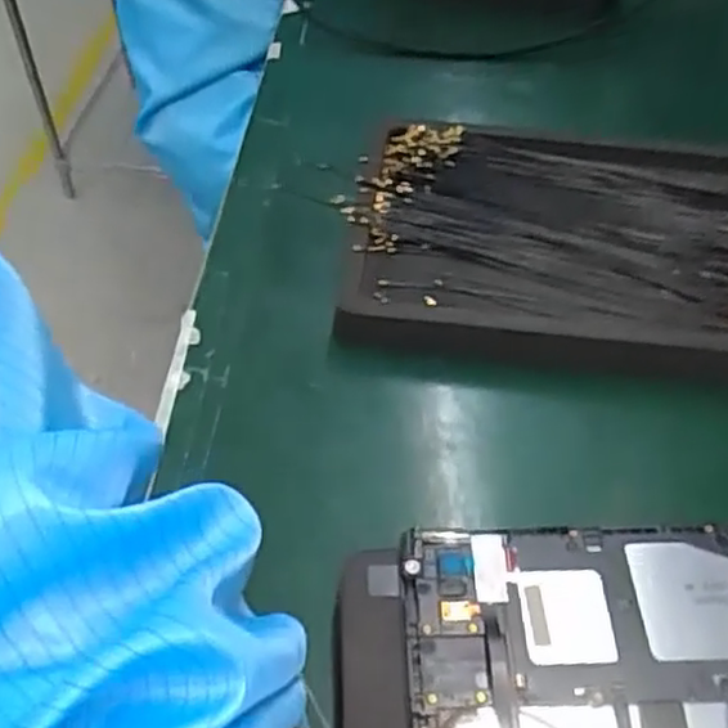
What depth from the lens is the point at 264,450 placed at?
1.149 ft

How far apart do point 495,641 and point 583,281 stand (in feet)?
0.624

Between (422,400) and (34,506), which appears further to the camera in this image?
(422,400)

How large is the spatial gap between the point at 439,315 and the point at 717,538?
14.6 cm

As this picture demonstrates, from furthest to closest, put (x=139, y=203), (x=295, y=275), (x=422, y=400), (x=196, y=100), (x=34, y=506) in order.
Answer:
1. (x=139, y=203)
2. (x=196, y=100)
3. (x=295, y=275)
4. (x=422, y=400)
5. (x=34, y=506)

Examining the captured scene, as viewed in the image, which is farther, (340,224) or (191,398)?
(340,224)

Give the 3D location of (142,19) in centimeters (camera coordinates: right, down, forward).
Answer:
(-22.1, -34.4, 85.7)

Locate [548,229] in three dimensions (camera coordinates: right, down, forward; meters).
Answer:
(0.091, -0.066, 0.425)

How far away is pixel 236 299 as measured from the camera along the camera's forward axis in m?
0.403

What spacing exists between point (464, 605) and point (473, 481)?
76 millimetres

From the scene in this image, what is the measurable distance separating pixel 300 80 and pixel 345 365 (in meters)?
0.268

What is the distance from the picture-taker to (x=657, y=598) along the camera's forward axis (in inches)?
11.15

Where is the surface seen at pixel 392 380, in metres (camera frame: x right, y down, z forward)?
(0.013, 0.007, 0.372)

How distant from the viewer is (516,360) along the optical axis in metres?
0.373

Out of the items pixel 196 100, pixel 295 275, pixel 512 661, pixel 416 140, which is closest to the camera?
pixel 512 661

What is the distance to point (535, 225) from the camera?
0.426m

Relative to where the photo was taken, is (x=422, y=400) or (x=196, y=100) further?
(x=196, y=100)

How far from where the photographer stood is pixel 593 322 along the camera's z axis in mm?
381

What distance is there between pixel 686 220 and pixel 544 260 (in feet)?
0.265

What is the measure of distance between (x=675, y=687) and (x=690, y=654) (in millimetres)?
12

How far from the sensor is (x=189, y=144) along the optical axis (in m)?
0.899

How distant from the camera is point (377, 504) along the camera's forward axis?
33.8 centimetres

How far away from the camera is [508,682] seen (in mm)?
265
